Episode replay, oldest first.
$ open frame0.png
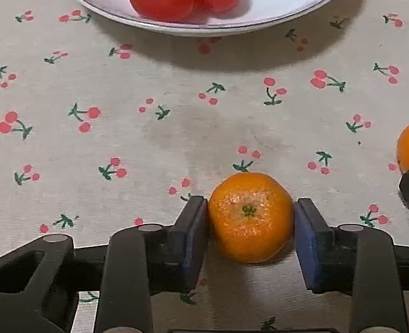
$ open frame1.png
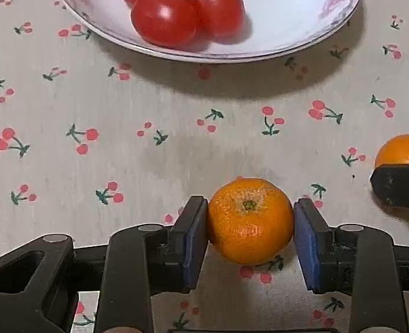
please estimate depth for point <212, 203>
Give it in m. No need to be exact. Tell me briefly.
It's 0.16 metres away.
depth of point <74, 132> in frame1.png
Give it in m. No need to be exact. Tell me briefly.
The depth is 0.21 metres.
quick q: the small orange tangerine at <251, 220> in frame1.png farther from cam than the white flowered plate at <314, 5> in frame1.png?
No.
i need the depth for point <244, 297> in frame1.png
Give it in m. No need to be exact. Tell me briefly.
Depth: 0.18 metres.
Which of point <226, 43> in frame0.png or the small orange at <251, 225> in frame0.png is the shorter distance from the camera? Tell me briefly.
The small orange at <251, 225> in frame0.png.
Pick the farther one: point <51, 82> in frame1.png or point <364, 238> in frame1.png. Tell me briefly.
My answer is point <51, 82> in frame1.png.
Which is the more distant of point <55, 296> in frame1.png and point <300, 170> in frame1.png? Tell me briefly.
Point <300, 170> in frame1.png sits farther back.
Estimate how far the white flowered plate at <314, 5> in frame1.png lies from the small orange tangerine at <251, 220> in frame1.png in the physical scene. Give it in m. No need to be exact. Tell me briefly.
Just about 0.16 metres.
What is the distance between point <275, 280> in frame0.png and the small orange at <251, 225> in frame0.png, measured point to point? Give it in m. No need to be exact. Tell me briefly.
roughly 0.03 metres
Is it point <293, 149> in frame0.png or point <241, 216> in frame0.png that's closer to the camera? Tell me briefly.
Point <241, 216> in frame0.png is closer.
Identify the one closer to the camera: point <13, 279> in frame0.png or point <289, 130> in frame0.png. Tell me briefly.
Point <13, 279> in frame0.png is the nearer one.
